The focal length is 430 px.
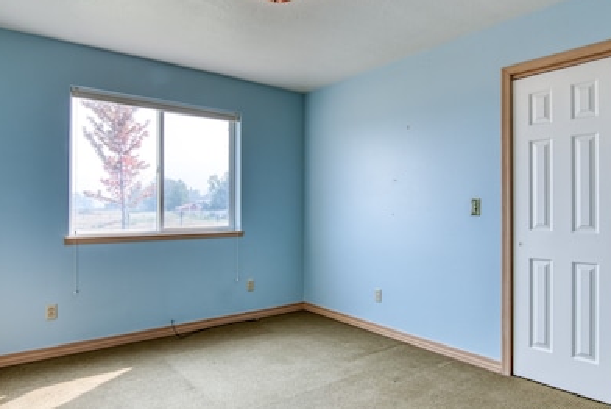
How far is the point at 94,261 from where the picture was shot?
3.45 m

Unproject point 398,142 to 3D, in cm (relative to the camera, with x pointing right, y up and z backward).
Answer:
(81, 53, -376)

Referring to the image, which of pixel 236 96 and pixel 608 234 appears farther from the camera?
pixel 236 96

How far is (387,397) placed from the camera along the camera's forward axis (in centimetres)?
257

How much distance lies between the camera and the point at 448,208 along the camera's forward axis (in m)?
3.32

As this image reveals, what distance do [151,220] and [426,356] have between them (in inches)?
100

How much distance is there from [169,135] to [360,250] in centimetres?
206

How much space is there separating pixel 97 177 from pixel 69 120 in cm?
47

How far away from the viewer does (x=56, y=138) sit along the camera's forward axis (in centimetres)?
330

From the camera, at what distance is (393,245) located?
12.4 feet

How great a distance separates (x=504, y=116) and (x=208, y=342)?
2.89 m

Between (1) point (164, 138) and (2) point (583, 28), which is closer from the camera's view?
(2) point (583, 28)

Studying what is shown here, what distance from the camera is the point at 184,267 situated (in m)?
3.92

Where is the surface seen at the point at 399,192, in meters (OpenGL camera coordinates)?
(0.82, 0.10, -3.73)

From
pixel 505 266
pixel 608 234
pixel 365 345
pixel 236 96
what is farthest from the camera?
pixel 236 96

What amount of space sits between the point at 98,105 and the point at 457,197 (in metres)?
2.96

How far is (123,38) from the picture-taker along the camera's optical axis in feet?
10.7

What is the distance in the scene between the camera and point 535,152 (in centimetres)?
284

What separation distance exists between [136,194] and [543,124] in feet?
10.4

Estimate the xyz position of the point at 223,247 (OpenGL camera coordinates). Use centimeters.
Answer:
(-79, -42, -417)

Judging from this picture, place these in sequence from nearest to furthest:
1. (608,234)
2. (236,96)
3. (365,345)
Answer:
(608,234), (365,345), (236,96)

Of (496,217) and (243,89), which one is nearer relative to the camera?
(496,217)

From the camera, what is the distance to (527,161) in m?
2.87
